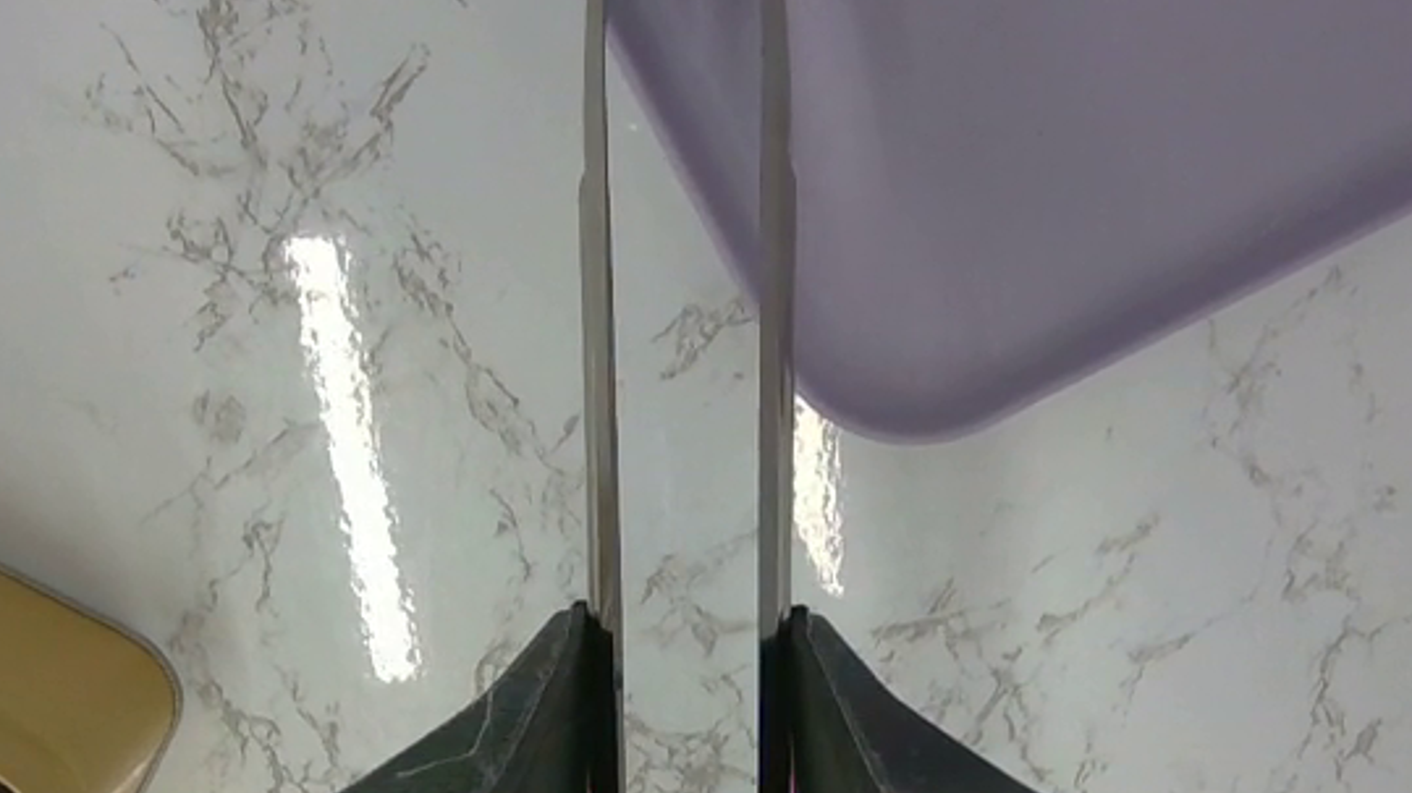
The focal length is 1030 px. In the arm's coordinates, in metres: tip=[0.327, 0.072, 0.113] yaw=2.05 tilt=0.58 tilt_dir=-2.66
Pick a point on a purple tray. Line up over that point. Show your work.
Purple tray: at (1127, 100)
Going straight down, the gripper lands at: (692, 460)
Gap right in the image: about 0.094 m
Gap up in the image: about 0.081 m
Image right, in the arm's axes = (cos(yaw), sin(yaw)) = (cos(2.05), sin(2.05)) = (-0.461, 0.887)
Image up, in the arm's axes = (-sin(yaw), cos(yaw)) = (-0.887, -0.461)
Move = gap right * image right + gap up * image up = 0.094 * (-0.461, 0.887) + 0.081 * (-0.887, -0.461) = (-0.115, 0.046) m
New position = tip + move = (0.327, 0.072) + (-0.115, 0.046) = (0.212, 0.118) m
Length of the move = sqrt((-0.115)^2 + 0.046^2) = 0.124 m
Lined up before moving (within 0.02 m)? 0.124 >= 0.02, so no
